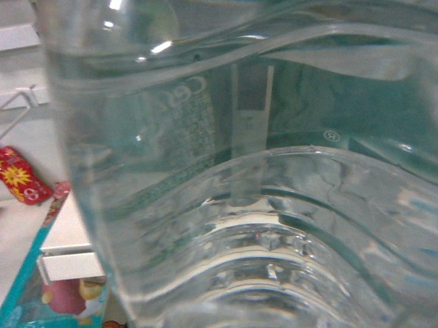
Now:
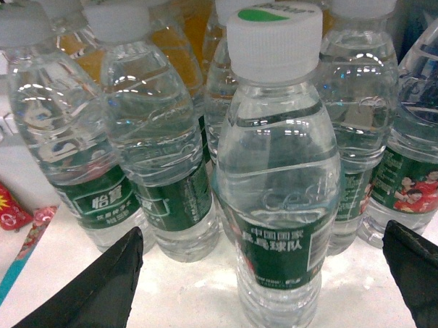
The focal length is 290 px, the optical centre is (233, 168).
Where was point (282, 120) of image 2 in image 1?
out of view
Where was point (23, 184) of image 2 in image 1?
[44, 159]
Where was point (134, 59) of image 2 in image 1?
out of view
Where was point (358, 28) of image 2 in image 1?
out of view
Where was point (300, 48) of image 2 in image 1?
out of view
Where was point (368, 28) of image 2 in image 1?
out of view
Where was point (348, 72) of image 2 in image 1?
out of view
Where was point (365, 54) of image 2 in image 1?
out of view
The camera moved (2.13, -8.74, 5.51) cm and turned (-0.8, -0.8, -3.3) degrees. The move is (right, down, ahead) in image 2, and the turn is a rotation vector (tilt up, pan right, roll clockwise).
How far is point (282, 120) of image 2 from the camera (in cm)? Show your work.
Match in image 1: out of view, so can't triangulate
Depth ~ 10.7 cm
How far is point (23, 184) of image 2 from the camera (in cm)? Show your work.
Match in image 1: (44, 159)
Lens distortion: small
Corrected for the turn = (44, 159) rotated by (0.8, 0.8, 3.3) degrees = (51, 144)
Disparity in y = 144 - 184 = -40 px
Pixels from centre = 144 - 168 = -24 px
Depth = (focal length * move down - pixels from centre * move ahead) / disparity = (290 * (-8.74) - (-24) * 5.51) / (-40) = (-2534.6 - (-132.24)) / (-40) = -2402.36 / (-40) = 60.1 cm
